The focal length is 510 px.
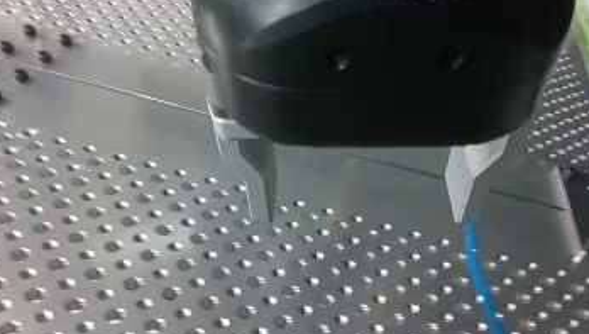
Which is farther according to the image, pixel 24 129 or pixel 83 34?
pixel 83 34

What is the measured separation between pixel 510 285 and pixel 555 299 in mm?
30

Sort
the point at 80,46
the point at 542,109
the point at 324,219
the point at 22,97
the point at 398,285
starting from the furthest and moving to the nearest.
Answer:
the point at 542,109, the point at 80,46, the point at 22,97, the point at 324,219, the point at 398,285

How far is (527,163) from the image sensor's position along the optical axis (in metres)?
0.42

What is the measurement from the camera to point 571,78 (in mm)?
564

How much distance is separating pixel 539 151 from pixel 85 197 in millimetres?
360

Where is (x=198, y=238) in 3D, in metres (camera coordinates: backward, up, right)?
(-0.304, -0.042, -0.056)

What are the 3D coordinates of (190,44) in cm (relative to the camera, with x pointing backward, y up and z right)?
(-46.8, 10.8, -9.2)

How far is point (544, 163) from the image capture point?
42.5 cm

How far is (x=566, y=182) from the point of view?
0.40 meters

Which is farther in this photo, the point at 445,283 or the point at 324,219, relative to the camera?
the point at 324,219

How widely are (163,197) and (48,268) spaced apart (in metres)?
0.08

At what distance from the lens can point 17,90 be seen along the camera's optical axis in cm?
37.6

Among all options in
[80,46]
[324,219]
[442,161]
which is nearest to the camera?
[324,219]

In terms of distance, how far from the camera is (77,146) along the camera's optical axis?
343 mm

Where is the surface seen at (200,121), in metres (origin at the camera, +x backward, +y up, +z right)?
(-0.387, 0.034, -0.069)

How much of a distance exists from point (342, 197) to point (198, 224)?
10.0 cm

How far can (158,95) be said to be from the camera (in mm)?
402

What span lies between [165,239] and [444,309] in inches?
6.52

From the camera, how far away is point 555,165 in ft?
1.40

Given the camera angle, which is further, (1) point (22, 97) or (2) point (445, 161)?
(2) point (445, 161)

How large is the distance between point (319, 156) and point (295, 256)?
3.90 inches

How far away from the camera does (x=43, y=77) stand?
393 millimetres
